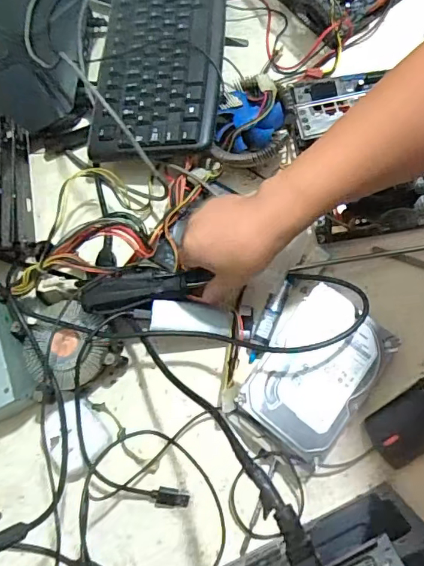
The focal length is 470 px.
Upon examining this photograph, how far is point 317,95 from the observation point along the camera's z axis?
0.56m

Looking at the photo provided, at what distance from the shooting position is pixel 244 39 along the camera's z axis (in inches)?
23.68

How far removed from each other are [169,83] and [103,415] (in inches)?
14.60

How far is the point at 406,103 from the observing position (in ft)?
1.04

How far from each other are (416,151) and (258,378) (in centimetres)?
25.9

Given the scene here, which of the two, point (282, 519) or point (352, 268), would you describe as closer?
point (282, 519)

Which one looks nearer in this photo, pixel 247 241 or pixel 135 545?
pixel 247 241

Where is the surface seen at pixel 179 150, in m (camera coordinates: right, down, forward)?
(-0.035, -0.149, 0.523)

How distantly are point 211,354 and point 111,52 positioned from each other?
37.8 cm

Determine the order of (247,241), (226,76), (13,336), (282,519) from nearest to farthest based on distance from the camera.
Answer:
(282,519), (247,241), (13,336), (226,76)

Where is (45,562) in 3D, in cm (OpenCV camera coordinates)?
(-15.4, 26.0, 51.1)

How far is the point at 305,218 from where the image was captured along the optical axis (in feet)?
1.25

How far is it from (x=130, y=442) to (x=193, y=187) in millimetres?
277

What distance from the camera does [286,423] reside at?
1.521ft

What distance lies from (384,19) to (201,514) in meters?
0.63

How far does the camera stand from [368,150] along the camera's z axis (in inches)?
13.50

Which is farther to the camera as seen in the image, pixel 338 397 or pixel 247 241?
pixel 338 397

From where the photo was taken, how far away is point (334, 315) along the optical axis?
1.574ft

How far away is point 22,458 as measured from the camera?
53.5 cm

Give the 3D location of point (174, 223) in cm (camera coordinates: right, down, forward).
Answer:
(-4.0, -6.8, 52.8)

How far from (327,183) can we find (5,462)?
42.9 centimetres

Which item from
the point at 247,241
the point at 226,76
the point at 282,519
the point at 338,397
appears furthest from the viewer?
the point at 226,76

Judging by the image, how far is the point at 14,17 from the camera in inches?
23.06
